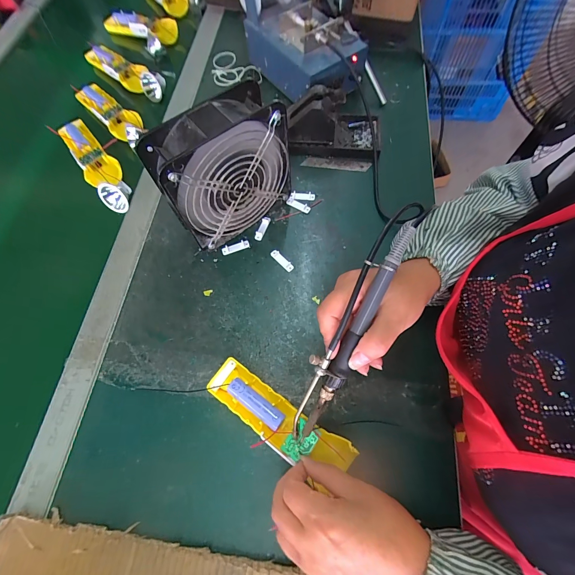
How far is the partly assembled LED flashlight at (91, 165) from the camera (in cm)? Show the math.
Edges: (71, 121), (127, 211)
True size across the view ≈ 16.6 cm
Size in the image = sqrt((127 - 71)^2 + (211 - 121)^2) = 106 px
Focal length ≈ 300 px
Distance = focal length * true size / size in the image = 300 * 16.6 / 106 = 47.0 cm
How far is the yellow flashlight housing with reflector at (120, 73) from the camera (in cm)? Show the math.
Edges: (84, 53), (163, 91)
True size across the view ≈ 16.5 cm
Size in the image = sqrt((163 - 84)^2 + (91 - 53)^2) = 88 px
Distance = focal length * true size / size in the image = 300 * 16.5 / 88 = 56.2 cm
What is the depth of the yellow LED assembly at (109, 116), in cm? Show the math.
Edges: (93, 83), (142, 132)
True size across the view ≈ 11.9 cm
Size in the image = sqrt((142 - 93)^2 + (132 - 83)^2) = 69 px
Distance = focal length * true size / size in the image = 300 * 11.9 / 69 = 51.7 cm
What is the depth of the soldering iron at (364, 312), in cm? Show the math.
Edges: (412, 204), (293, 439)
True size across the view ≈ 22.2 cm
Size in the image = sqrt((412 - 293)^2 + (439 - 204)^2) = 263 px
Distance = focal length * true size / size in the image = 300 * 22.2 / 263 = 25.3 cm
